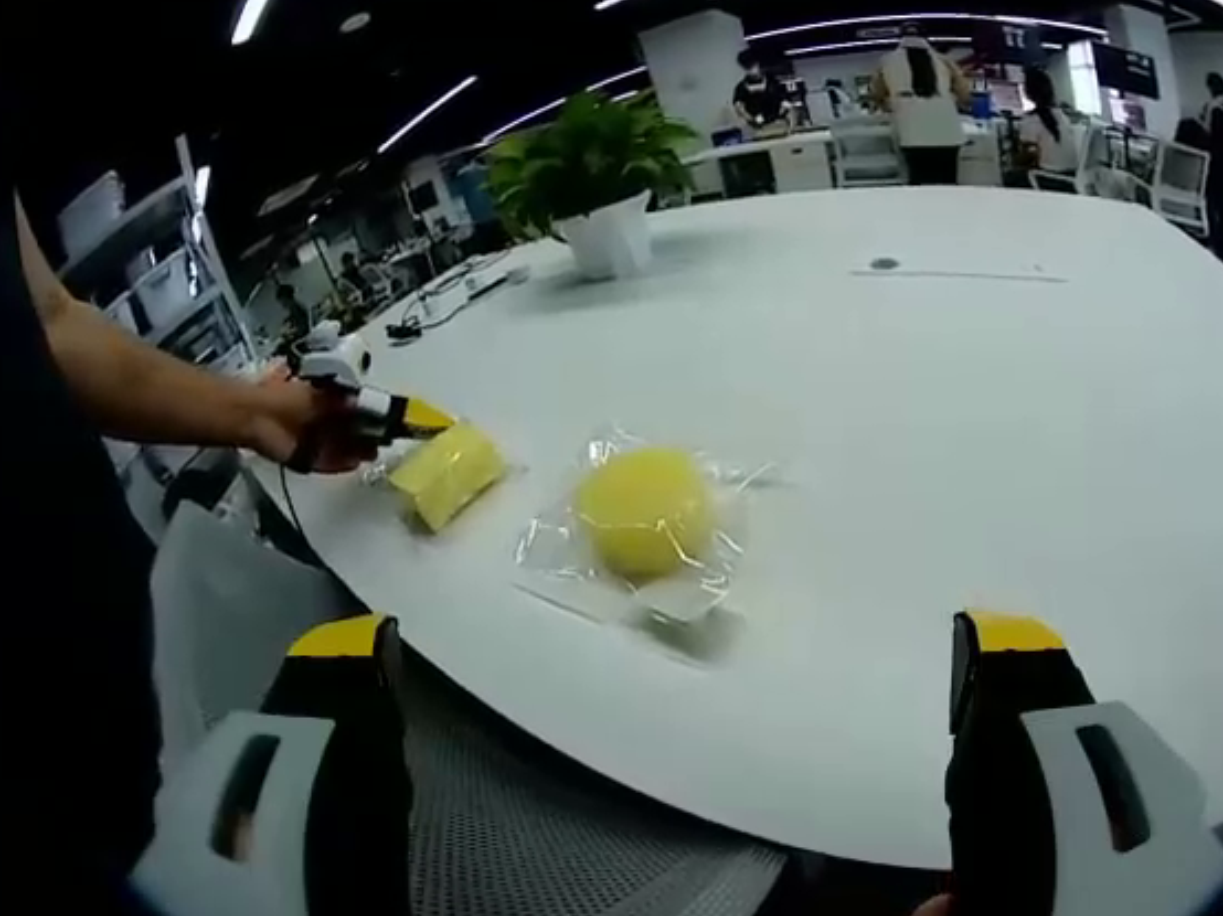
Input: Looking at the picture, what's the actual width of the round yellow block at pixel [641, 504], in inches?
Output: 2.8in
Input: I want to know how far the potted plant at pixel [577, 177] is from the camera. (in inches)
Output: 25.7in
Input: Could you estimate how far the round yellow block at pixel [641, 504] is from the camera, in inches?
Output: 10.1in
